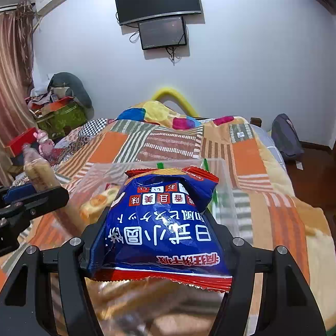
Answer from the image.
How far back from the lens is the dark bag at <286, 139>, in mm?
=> about 1118 millimeters
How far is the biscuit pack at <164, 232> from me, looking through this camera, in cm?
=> about 7.2 centimeters
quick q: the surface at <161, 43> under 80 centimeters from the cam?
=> no
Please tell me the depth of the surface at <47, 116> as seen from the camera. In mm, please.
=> about 1198 millimeters
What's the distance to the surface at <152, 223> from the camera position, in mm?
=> about 76 millimeters
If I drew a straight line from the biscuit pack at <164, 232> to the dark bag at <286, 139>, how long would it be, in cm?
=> about 151.8 centimeters
